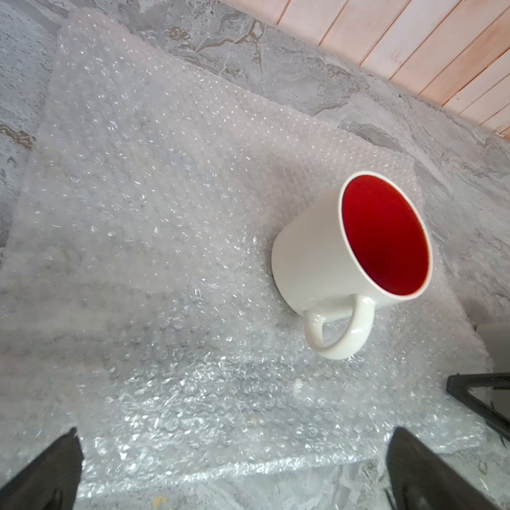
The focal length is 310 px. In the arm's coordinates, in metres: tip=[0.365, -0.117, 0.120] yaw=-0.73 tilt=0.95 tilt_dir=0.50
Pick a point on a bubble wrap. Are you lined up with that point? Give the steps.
Bubble wrap: pixel (146, 344)
Spot straight below the gripper: (157, 425)
Gap right in the picture ~ -0.011 m
Gap up in the picture ~ 0.042 m
Picture right, in the arm's axes = (cos(yaw), sin(yaw)) = (cos(-0.73), sin(-0.73)) = (0.745, -0.667)
Picture up, in the arm's axes = (-sin(yaw), cos(yaw)) = (0.667, 0.745)
Move = gap right * picture right + gap up * picture up = -0.011 * (0.745, -0.667) + 0.042 * (0.667, 0.745) = (0.020, 0.039) m
Target = tip + move = (0.365, -0.117) + (0.020, 0.039) = (0.385, -0.078) m
Distance to move = sqrt(0.020**2 + 0.039**2) = 0.044 m
Lined up (within 0.02 m)? 0.044 >= 0.02, so no
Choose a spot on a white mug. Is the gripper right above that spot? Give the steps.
White mug: pixel (326, 268)
Spot straight below the gripper: (157, 425)
Gap right in the picture ~ 0.093 m
Gap up in the picture ~ 0.088 m
Picture right, in the arm's axes = (cos(yaw), sin(yaw)) = (cos(-0.73), sin(-0.73)) = (0.745, -0.667)
Picture up, in the arm's axes = (-sin(yaw), cos(yaw)) = (0.667, 0.745)
Move = gap right * picture right + gap up * picture up = 0.093 * (0.745, -0.667) + 0.088 * (0.667, 0.745) = (0.128, 0.004) m
Target = tip + move = (0.365, -0.117) + (0.128, 0.004) = (0.493, -0.113) m
Distance to move = sqrt(0.128**2 + 0.004**2) = 0.128 m
Lined up (within 0.02 m)? 0.128 >= 0.02, so no
